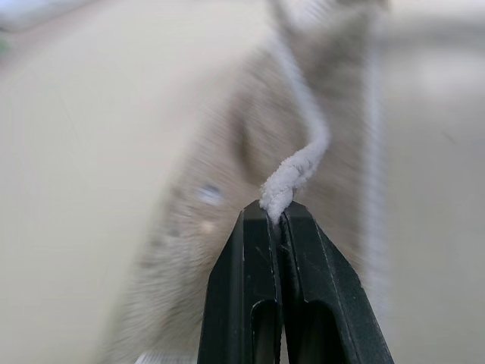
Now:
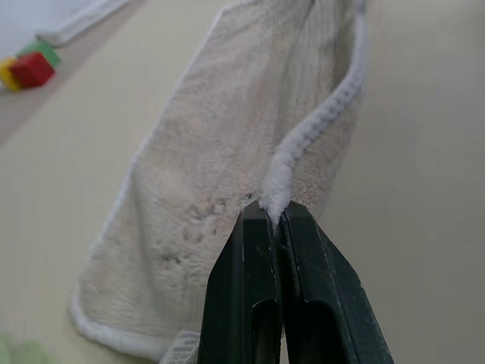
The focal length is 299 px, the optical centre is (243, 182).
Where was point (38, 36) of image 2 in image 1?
out of view
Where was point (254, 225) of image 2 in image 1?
on the gripper
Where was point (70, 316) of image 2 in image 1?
out of view
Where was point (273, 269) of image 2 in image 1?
on the gripper
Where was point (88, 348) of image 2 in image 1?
out of view
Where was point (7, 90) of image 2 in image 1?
out of view
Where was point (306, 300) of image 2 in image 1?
on the gripper
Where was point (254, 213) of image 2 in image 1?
on the gripper
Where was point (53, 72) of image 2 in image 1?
out of view
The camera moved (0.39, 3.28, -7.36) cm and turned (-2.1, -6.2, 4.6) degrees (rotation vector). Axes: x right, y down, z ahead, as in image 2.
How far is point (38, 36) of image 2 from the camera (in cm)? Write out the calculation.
Same point in image 1: out of view, so can't triangulate
Estimated depth ≈ 58.0 cm
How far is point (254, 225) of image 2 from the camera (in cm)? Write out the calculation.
Same point in image 1: it moves with the camera, so can't triangulate
Estimated depth ≈ 7.3 cm
